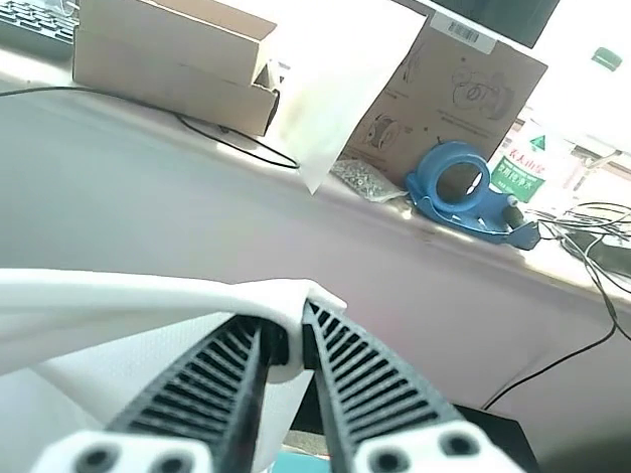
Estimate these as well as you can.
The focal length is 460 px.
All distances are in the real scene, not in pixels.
Prompt: Give me the direct distance from the spot at column 75, row 89 to the spot at column 47, row 82.
Response: distance from the spot at column 75, row 89 to the spot at column 47, row 82 is roughly 2.4 cm

Prompt: Give me the direct distance from the spot at column 318, row 262 to the spot at column 221, row 386.
Response: distance from the spot at column 318, row 262 to the spot at column 221, row 386 is roughly 43.2 cm

Prompt: Give me the direct distance from the spot at column 117, row 32 to the spot at column 77, row 90.
Response: distance from the spot at column 117, row 32 to the spot at column 77, row 90 is roughly 6.7 cm

Prompt: The spot at column 75, row 89 — depth?
Response: In camera coordinates, the spot at column 75, row 89 has a depth of 42.7 cm.

Prompt: How far away does the spot at column 318, row 262 sit from the point where this was shot?
Response: From the viewpoint of this photo, the spot at column 318, row 262 is 52.6 cm away.

Prompt: distance camera the spot at column 47, row 82
Response: From the viewpoint of this photo, the spot at column 47, row 82 is 41.8 cm away.

